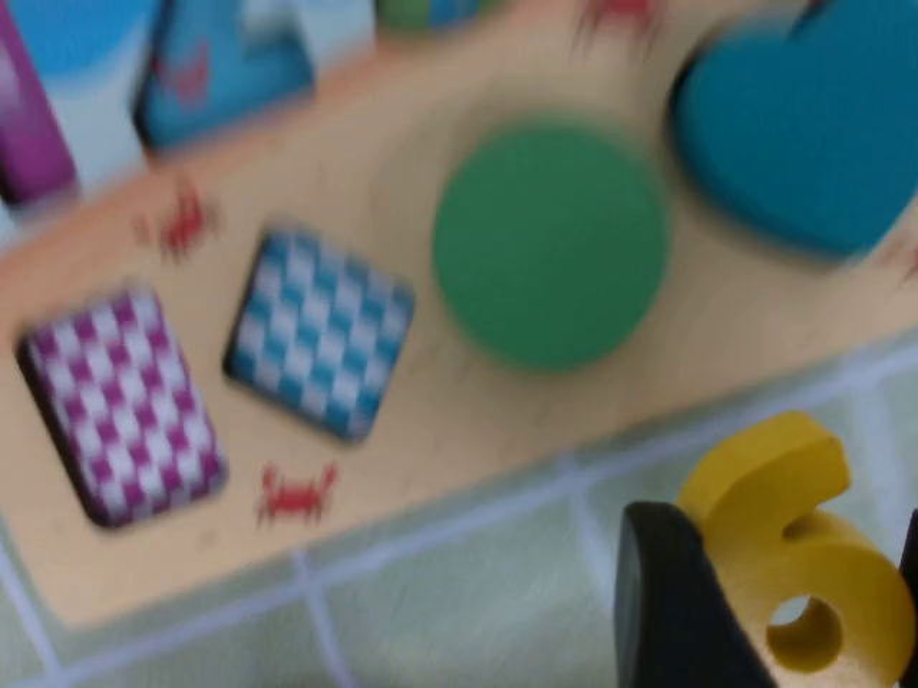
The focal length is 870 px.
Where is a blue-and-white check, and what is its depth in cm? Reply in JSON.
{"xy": [319, 330], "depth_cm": 13.3}
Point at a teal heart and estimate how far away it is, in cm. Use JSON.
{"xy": [803, 132], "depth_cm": 11.8}
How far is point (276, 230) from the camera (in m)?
0.130
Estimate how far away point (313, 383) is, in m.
0.134
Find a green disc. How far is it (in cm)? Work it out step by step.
Position in the image: (548, 244)
Opposite edges: (550, 122), (550, 369)
Apparent size = 369 - 122 = 247 px
True size ~ 3.4 cm
Depth = focal length * true size / apparent size = 870 * 3.4 / 247 = 12.0 cm
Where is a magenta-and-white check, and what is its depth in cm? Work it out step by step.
Position in the image: (122, 406)
Opposite edges: (80, 309), (164, 510)
Apparent size = sqrt((164 - 80)**2 + (510 - 309)**2) = 218 px
True size ~ 3.4 cm
Depth = focal length * true size / apparent size = 870 * 3.4 / 218 = 13.6 cm
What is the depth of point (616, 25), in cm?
12.2
